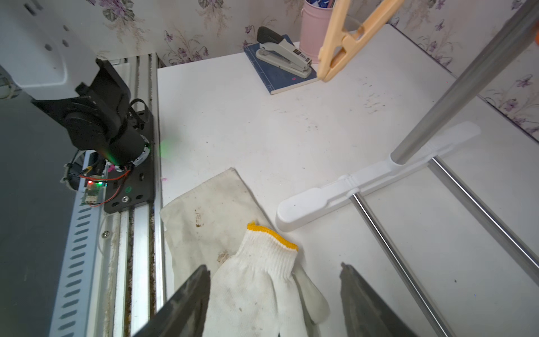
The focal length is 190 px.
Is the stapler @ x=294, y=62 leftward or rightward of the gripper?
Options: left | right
right
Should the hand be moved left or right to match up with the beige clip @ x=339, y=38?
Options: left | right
right
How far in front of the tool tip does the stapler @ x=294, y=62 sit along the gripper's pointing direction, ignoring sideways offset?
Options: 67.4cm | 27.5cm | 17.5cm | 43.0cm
43.0cm
